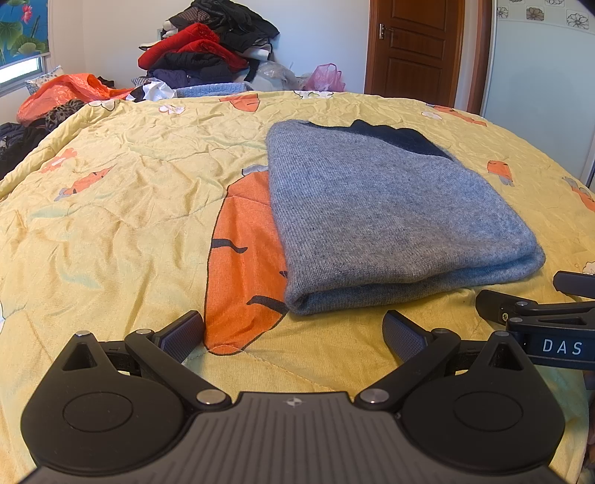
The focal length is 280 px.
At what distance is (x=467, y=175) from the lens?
0.204 meters

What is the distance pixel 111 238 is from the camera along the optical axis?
19.5 cm

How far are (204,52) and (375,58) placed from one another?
4.603ft

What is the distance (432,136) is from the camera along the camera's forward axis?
435 mm

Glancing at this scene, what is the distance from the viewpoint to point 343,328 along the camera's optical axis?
0.472ft

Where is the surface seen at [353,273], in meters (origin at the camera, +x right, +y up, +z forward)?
(0.031, -0.013, 0.140)

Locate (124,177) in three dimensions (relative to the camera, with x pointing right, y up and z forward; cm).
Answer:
(-19.6, 8.1, 27.2)

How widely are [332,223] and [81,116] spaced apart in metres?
0.670

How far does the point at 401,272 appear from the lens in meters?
0.146

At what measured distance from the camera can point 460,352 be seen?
0.078 metres

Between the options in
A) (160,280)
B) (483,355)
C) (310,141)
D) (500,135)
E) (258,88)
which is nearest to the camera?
(483,355)

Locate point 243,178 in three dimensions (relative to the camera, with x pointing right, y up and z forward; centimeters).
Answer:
(-4.9, 6.8, 26.5)

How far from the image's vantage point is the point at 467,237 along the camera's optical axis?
0.174 m

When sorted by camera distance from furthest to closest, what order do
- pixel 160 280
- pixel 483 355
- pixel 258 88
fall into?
pixel 258 88, pixel 160 280, pixel 483 355

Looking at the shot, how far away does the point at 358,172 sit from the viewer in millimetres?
204

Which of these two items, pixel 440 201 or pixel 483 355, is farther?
pixel 440 201

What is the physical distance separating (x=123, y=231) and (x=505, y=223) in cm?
31.1

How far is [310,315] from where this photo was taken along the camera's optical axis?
151 mm

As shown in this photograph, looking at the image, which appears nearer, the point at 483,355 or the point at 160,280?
the point at 483,355

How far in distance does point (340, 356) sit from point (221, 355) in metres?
0.061

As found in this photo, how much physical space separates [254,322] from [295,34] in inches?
94.34

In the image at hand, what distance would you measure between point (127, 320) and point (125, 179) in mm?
199

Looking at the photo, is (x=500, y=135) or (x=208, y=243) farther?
(x=500, y=135)
